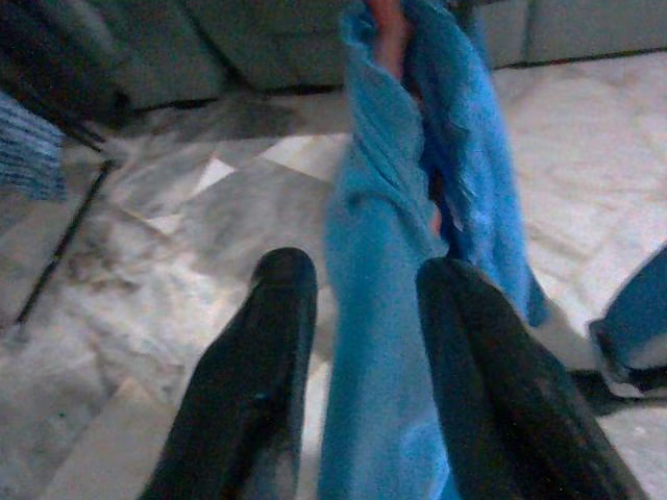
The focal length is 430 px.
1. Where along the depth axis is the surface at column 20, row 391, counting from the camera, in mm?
990 millimetres.
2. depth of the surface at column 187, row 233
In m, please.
1.062 metres.
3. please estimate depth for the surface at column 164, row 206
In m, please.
1.140 metres.
